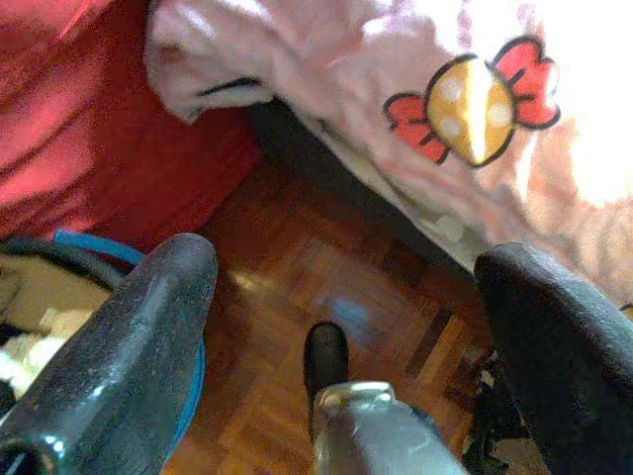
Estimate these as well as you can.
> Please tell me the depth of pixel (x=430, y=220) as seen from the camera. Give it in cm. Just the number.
43.5
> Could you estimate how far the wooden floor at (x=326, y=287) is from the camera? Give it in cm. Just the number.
68.2
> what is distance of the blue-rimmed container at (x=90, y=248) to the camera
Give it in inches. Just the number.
16.0
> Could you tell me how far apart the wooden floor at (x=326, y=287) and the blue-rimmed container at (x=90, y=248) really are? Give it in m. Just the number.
0.379
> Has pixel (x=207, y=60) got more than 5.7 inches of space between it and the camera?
yep
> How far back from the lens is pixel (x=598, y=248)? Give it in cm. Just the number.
28.2
